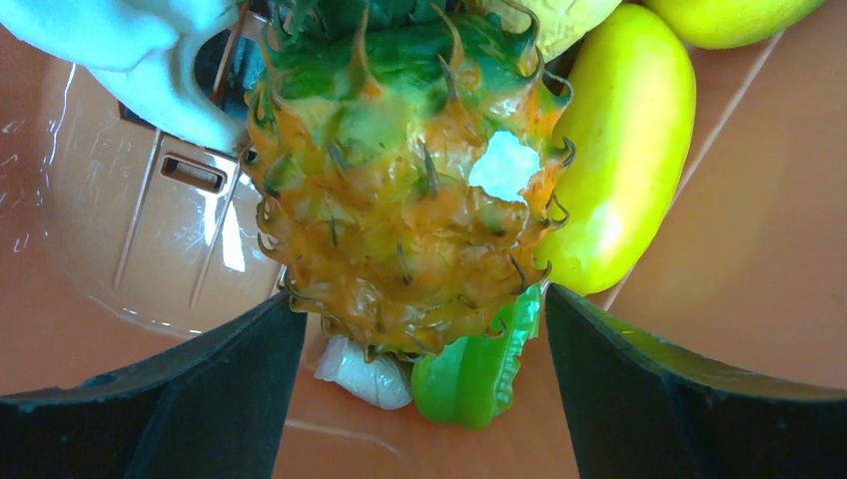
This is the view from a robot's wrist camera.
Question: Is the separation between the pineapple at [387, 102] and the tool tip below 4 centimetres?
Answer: no

